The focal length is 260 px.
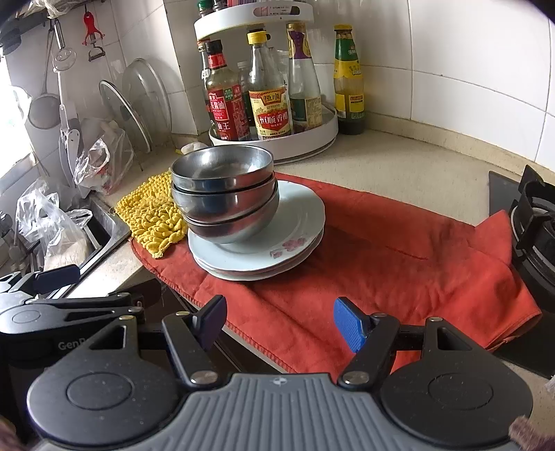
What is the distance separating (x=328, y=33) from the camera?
1.522 feet

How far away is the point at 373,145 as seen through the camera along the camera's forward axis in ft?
1.634

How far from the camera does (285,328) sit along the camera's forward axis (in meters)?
0.235

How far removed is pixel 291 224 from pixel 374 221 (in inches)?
4.39

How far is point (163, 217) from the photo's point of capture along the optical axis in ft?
1.260

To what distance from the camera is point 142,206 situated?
436mm

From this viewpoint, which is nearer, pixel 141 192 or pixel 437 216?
pixel 437 216

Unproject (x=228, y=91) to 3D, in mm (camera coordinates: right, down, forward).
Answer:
(-89, -269, 402)

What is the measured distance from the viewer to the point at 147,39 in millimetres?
457

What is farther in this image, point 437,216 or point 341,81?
point 341,81

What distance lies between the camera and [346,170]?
1.418 feet

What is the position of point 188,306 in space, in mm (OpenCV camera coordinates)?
(-107, 77, 290)

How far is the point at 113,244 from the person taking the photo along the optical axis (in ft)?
1.232

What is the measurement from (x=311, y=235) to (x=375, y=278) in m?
0.085

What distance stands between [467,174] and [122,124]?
81.6cm

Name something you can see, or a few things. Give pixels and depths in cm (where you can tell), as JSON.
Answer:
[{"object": "red cloth", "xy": [398, 250], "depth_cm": 28.4}, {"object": "gas hob", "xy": [534, 228]}]

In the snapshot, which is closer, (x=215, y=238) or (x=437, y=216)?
(x=215, y=238)

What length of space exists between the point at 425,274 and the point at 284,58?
0.438 m
